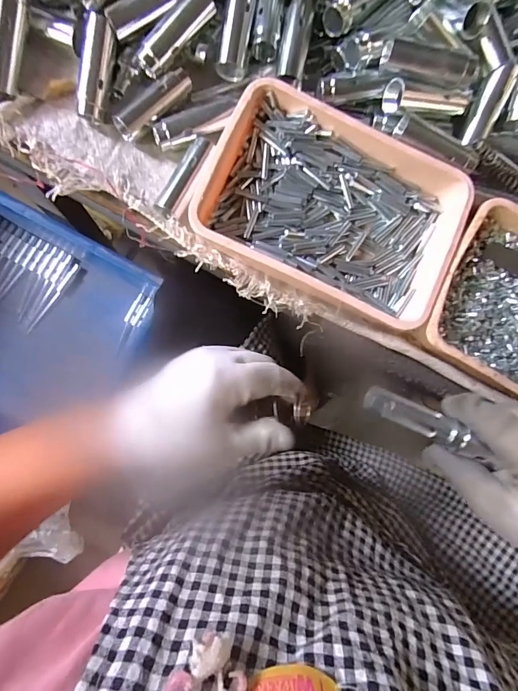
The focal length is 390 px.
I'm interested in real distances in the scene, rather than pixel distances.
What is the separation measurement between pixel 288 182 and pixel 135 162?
129mm

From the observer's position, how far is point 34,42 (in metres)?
0.308

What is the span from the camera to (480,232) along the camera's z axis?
1.087 ft

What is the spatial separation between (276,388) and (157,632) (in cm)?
14.3

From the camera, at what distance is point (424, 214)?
343mm

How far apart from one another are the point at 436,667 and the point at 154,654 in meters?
0.142

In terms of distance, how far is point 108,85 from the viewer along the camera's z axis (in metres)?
0.310

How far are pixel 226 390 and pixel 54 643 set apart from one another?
0.145 m

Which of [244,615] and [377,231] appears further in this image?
[377,231]

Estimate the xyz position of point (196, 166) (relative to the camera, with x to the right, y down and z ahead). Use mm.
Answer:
(-50, -142, 308)

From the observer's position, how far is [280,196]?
0.323 m

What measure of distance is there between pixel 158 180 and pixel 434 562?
0.500 metres

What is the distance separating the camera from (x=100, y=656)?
0.551 ft

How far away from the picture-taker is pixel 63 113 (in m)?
0.321

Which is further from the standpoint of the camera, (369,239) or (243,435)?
(369,239)

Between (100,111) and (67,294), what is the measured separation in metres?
0.366

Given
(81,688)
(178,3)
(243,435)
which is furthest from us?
(178,3)

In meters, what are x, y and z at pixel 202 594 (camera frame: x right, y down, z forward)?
(-0.029, 0.129, 0.201)

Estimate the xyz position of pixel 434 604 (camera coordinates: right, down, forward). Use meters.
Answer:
(0.108, 0.160, 0.240)

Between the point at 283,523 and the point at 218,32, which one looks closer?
the point at 283,523

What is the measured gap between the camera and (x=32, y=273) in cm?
59.9

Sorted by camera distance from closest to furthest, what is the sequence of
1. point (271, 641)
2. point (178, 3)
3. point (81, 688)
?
point (81, 688)
point (271, 641)
point (178, 3)

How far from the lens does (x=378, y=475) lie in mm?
566
